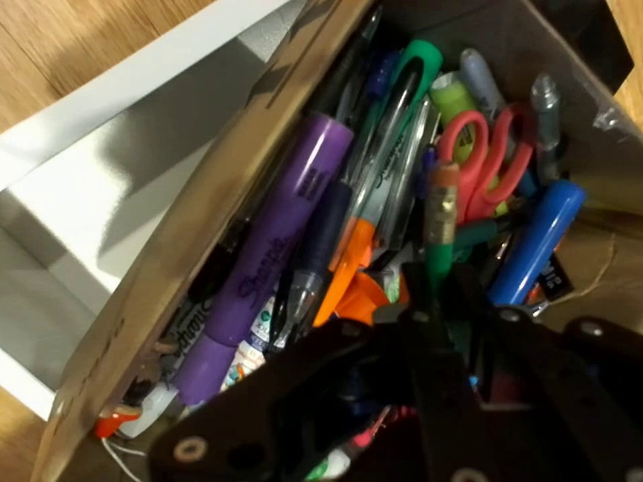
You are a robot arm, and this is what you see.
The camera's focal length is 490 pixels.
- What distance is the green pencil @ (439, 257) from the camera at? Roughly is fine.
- About 6 in.
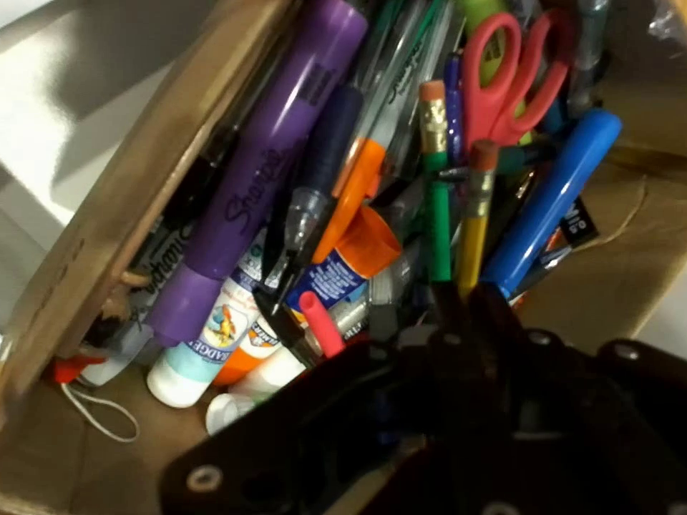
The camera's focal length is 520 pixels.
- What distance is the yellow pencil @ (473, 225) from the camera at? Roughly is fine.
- About 6 in.
